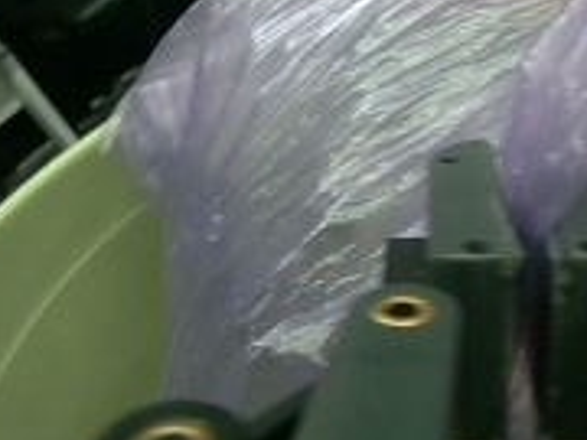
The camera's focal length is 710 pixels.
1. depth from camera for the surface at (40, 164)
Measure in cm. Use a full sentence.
The depth of the surface at (40, 164) is 231.3 centimeters.
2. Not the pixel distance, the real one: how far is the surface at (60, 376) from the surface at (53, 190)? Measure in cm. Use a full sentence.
The estimated distance from the surface at (53, 190) to the surface at (60, 376) is 6.0 centimeters.
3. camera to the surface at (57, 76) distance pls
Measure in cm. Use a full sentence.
In camera coordinates, the surface at (57, 76) has a depth of 223.7 centimeters.
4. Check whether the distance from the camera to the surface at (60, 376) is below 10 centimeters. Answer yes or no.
No.
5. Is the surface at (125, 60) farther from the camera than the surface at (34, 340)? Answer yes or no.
Yes.
